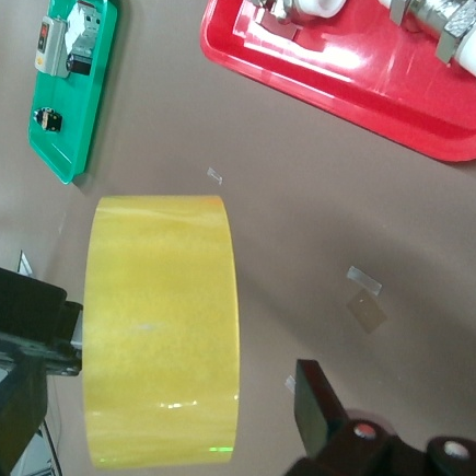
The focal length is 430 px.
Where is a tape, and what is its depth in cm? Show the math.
Pixel: (160, 294)
Opposite edges: (83, 332), (238, 332)
Size in the image = 238 − 83 = 155 px
Physical size ≈ 5.5 cm
Distance = focal length × physical size / size in the image = 430 × 5.5 / 155 = 15.3 cm
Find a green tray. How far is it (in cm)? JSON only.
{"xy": [72, 95], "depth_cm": 77.3}
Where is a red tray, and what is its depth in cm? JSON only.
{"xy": [373, 73], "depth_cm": 33.7}
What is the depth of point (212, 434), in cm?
15.1
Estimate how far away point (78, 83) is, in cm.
75.6
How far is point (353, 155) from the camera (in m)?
0.352
